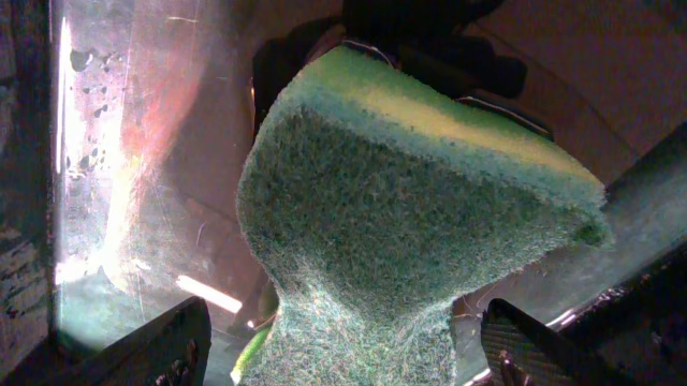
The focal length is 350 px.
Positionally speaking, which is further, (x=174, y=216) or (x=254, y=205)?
(x=174, y=216)

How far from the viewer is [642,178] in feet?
0.285

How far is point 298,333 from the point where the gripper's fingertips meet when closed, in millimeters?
14

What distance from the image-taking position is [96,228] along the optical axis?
0.370ft

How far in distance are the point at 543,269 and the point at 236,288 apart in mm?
103

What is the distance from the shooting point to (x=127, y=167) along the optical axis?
0.099m

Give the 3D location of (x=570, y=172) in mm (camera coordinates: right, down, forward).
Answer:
(41, -4, 63)

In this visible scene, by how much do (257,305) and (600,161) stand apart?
0.382ft

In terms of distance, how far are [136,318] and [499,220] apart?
0.144 meters

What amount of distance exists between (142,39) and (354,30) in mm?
48

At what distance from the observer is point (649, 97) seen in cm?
7.6

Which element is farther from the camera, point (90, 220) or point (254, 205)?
point (90, 220)

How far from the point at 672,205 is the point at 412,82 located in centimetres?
7.7

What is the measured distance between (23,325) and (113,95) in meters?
0.105

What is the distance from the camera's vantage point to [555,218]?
0.062 metres

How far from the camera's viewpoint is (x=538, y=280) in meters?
0.110

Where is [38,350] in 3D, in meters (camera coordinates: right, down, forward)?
(-0.130, 0.066, 0.146)

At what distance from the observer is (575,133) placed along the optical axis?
8.2cm

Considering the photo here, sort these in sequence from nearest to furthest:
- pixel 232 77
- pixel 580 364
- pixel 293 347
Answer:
pixel 580 364 < pixel 232 77 < pixel 293 347

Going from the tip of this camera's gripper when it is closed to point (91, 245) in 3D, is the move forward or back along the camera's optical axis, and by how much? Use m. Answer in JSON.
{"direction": "forward", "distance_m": 0.022}

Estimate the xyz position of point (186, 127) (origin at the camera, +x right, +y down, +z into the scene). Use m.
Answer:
(-0.041, -0.017, 0.090)

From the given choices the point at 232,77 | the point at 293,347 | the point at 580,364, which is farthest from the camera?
the point at 293,347

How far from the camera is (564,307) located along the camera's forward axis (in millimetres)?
115

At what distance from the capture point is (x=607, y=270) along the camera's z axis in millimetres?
105

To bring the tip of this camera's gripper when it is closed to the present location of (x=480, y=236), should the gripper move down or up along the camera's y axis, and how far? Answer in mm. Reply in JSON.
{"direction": "up", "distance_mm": 26}

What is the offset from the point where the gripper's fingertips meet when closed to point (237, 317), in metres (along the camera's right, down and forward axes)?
(-0.040, 0.015, 0.040)
